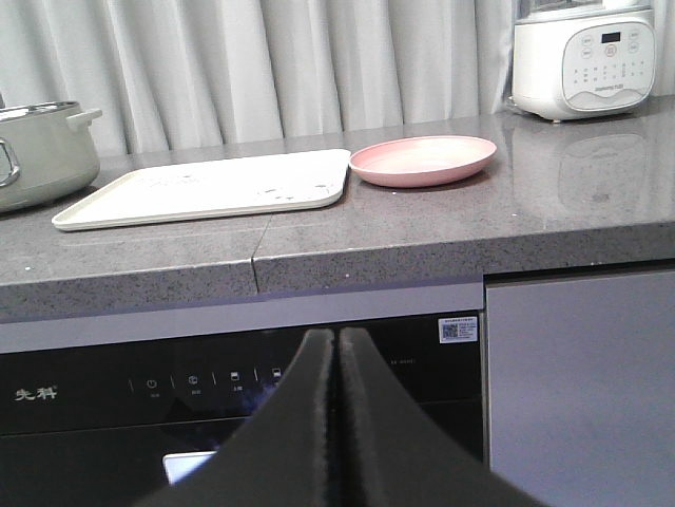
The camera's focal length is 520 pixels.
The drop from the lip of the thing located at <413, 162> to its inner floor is 0.023 metres.
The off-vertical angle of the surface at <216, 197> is 89°.
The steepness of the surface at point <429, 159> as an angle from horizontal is 6°.
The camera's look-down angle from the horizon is 24°.
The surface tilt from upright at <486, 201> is 90°.
